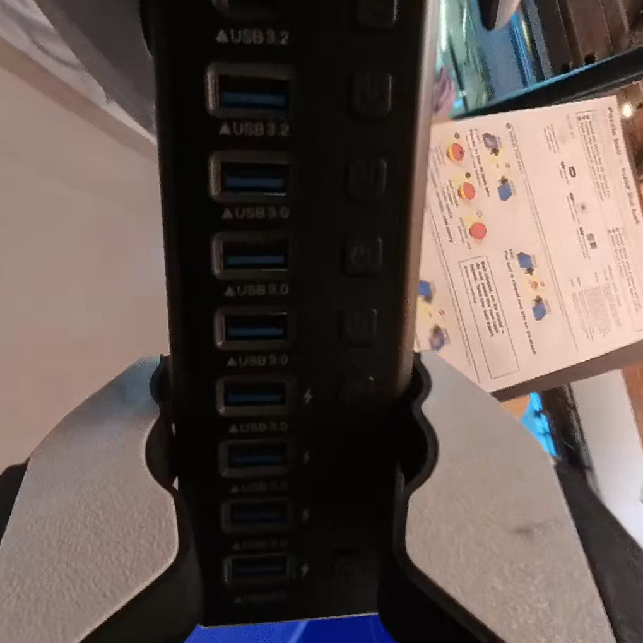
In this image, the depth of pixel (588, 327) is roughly 58.8 cm.
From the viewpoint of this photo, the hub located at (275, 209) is 9.5 cm away.
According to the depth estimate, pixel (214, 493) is 10.1 cm from the camera.
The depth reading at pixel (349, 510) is 10.6 cm.
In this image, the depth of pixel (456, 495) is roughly 8.2 cm.
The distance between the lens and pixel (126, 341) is 37.3 cm.
